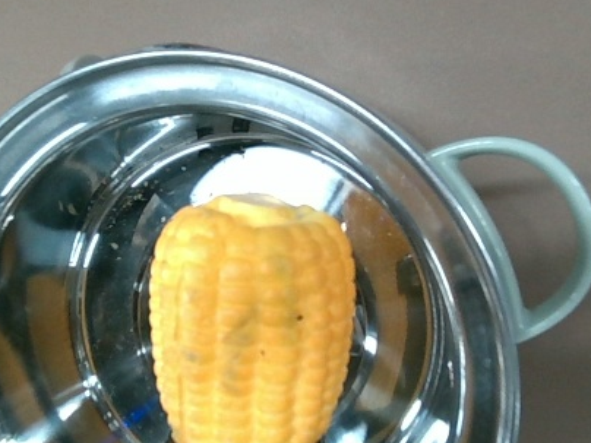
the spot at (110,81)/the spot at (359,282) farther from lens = the spot at (359,282)
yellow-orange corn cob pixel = (249,351)
